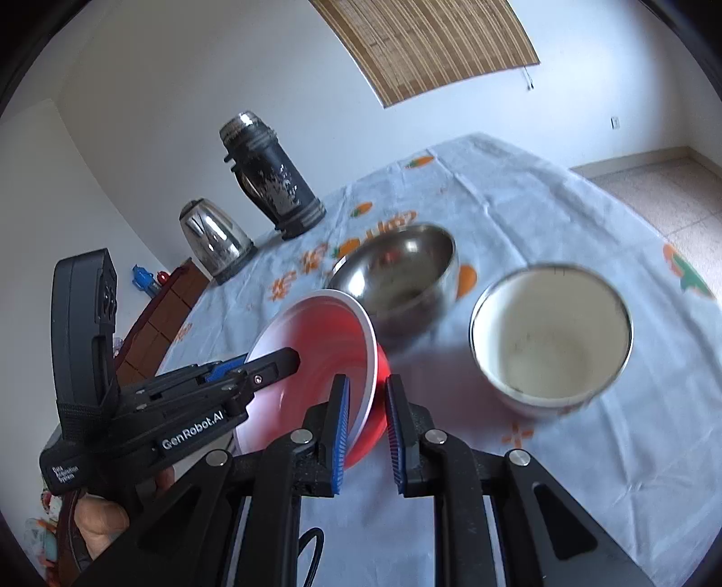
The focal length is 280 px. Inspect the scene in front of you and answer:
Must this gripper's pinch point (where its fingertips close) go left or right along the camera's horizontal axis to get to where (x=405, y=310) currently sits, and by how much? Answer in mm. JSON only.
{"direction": "right", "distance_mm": 29}

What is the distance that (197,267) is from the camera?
2.378 m

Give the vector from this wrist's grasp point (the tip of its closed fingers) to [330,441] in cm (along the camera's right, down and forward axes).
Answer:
(-1.1, 0.3, -5.1)

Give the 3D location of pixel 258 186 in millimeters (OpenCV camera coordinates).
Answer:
(-240, -284, 555)

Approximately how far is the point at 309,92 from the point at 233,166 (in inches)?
52.45

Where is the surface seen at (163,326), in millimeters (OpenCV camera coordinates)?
(-1667, 131, 1866)

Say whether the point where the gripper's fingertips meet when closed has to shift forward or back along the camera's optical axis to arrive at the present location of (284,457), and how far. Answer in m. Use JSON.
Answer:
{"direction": "back", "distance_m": 0.060}

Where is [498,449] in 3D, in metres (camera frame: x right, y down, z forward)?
(0.086, 0.088, 0.145)

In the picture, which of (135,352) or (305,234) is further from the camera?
(135,352)

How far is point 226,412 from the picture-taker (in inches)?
4.20

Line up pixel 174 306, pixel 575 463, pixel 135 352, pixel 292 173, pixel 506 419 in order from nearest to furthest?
1. pixel 575 463
2. pixel 506 419
3. pixel 292 173
4. pixel 135 352
5. pixel 174 306

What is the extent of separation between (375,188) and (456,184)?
9.63 inches

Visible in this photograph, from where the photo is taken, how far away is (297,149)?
1.625 m

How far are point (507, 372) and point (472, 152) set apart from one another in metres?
0.540

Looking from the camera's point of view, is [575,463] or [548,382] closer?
[575,463]

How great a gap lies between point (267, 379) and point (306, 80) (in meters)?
1.909

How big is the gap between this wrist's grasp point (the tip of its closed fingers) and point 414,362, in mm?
107

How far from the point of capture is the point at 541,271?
165mm

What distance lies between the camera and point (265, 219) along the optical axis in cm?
201.4

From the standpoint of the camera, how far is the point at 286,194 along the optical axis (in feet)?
1.870

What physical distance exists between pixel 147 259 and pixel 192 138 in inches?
55.72

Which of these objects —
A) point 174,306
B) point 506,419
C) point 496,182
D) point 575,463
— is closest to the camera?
point 575,463

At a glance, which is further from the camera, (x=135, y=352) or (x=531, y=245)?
(x=135, y=352)

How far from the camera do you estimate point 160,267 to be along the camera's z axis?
92.63 inches

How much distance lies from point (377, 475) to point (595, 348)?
17.8 cm

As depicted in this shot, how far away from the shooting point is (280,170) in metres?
0.543

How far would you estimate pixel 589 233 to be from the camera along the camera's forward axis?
21.2cm
